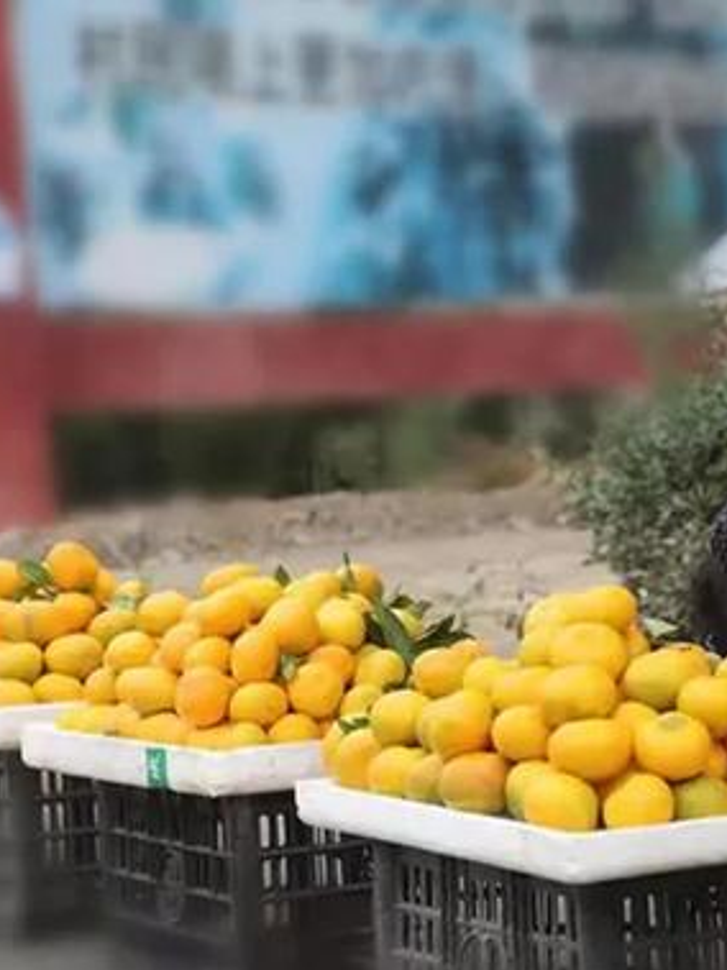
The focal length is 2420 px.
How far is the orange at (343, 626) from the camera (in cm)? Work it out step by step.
Opposite edges: (340, 597), (340, 646)
True size ≈ 7.3 cm
Size in pixels = 646 − 597 = 49 px
Depth = focal length × true size / size in pixels = 2420 × 7.3 / 49 = 360.5 cm
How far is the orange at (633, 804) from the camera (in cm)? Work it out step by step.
Opposite edges: (601, 802), (675, 802)
True size ≈ 8.3 cm
Size in pixels = 675 − 601 = 74 px
Depth = focal length × true size / size in pixels = 2420 × 8.3 / 74 = 271.4 cm
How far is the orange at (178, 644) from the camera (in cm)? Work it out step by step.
Opposite edges: (192, 622), (165, 668)
True size ≈ 8.1 cm
Size in pixels = √((192 − 165)² + (668 − 622)²) = 53 px
Depth = focal length × true size / size in pixels = 2420 × 8.1 / 53 = 369.8 cm
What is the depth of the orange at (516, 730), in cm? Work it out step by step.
Opposite edges: (490, 732), (549, 732)
True size ≈ 6.9 cm
Size in pixels = 549 − 490 = 59 px
Depth = focal length × true size / size in pixels = 2420 × 6.9 / 59 = 283.0 cm
